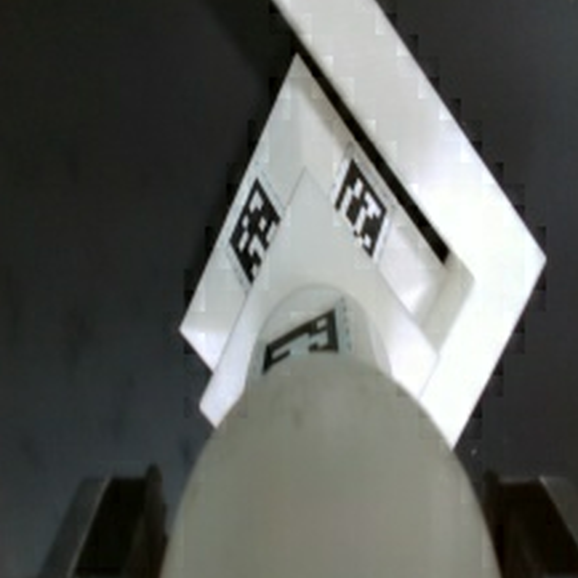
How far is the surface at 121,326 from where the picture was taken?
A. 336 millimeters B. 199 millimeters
B. 199 millimeters
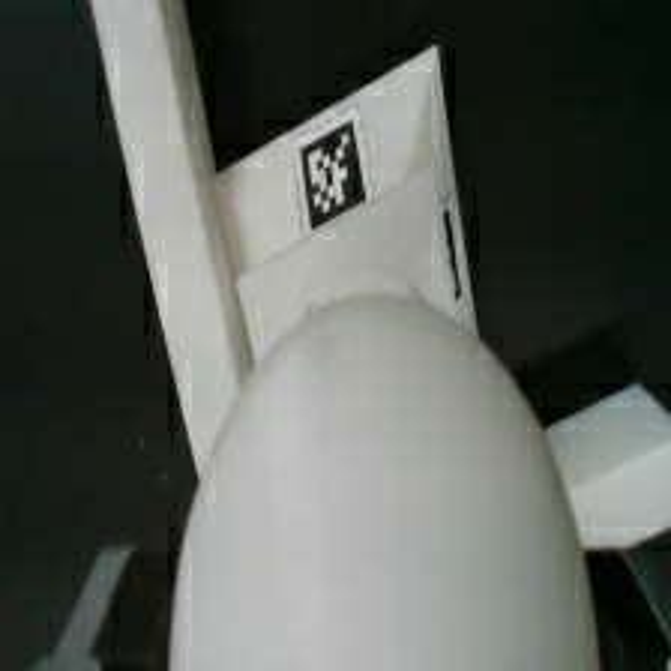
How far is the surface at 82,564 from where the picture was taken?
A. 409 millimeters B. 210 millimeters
B. 210 millimeters
